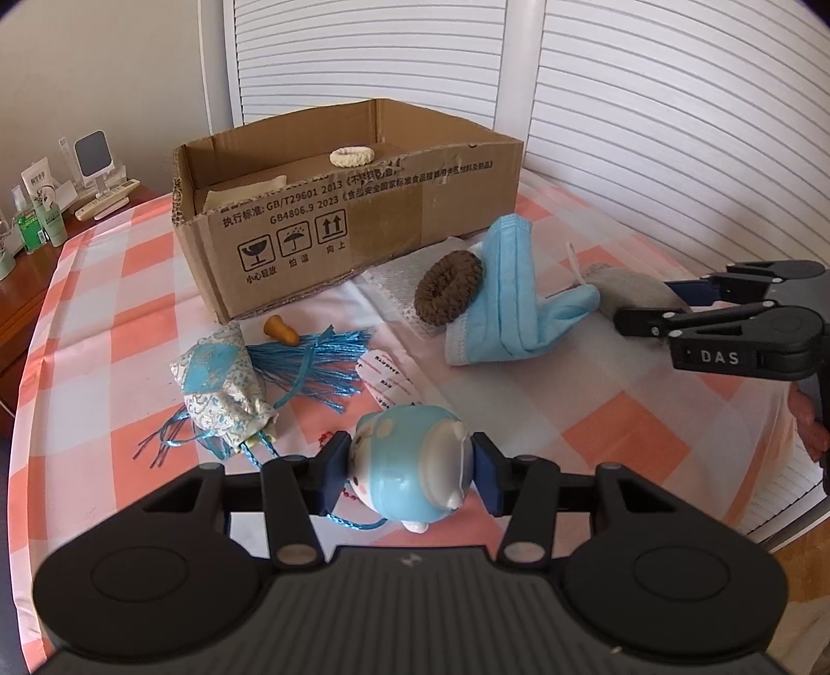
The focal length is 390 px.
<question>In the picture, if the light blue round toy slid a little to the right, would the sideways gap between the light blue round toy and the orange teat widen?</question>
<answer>Yes.</answer>
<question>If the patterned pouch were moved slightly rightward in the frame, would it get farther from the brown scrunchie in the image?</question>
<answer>No.</answer>
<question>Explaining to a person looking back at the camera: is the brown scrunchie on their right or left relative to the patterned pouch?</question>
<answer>Left.</answer>
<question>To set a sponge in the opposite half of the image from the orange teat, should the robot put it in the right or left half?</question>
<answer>Right.</answer>
